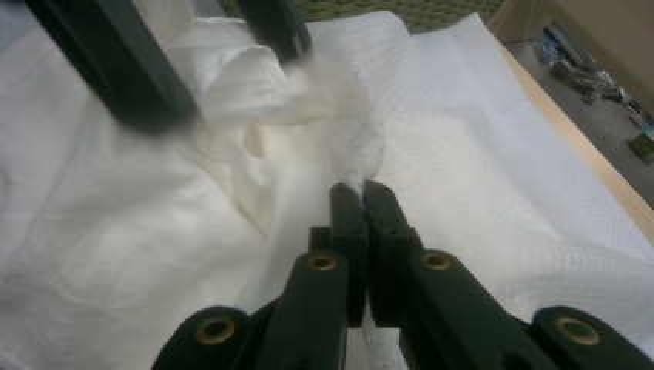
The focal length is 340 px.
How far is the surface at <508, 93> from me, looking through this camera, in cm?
About 39.6 cm.
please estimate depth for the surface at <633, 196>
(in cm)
The camera is 38.4 cm from the surface at <633, 196>.
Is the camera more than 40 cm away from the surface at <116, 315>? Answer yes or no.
no
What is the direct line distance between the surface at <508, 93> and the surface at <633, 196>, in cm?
Estimated: 18.4 cm.
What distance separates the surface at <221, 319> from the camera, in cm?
Roughly 5.7 cm.
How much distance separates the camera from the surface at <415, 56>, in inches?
I'd say 15.0 in.
